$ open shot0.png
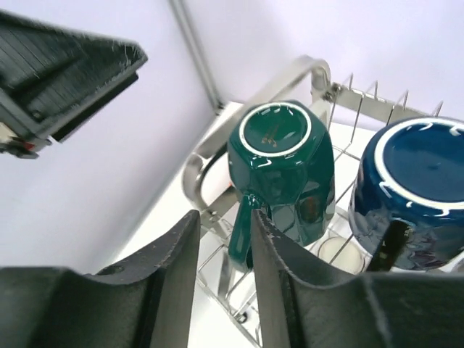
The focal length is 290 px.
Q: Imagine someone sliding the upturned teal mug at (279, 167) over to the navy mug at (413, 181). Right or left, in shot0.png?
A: Right
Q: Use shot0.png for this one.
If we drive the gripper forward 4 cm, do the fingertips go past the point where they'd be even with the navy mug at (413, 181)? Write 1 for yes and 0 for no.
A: 1
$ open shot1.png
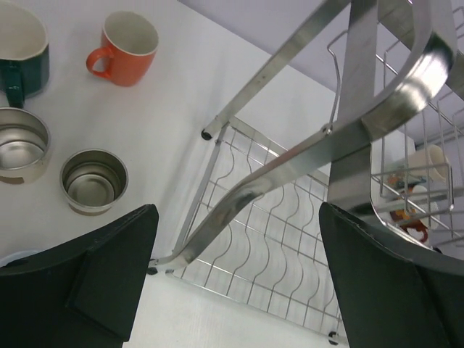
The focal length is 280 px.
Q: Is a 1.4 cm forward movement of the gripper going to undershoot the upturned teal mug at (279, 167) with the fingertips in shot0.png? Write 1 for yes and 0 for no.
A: 1
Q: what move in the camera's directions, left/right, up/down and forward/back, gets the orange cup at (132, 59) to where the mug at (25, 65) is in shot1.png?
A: 9.9 cm to the left / 4.1 cm down / 8.5 cm back
